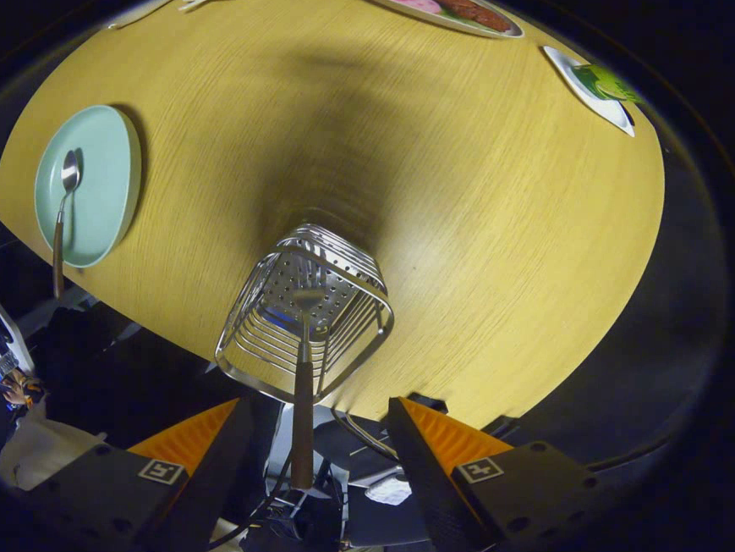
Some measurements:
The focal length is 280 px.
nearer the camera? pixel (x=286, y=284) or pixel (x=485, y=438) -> pixel (x=485, y=438)
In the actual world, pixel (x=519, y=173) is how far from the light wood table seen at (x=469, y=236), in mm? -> 83 millimeters
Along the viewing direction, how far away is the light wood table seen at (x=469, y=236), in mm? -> 220 millimeters
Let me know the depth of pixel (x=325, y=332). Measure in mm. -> 238 millimeters
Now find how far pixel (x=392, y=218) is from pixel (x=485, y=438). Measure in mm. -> 178 millimeters
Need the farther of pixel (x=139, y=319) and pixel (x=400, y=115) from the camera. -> pixel (x=139, y=319)
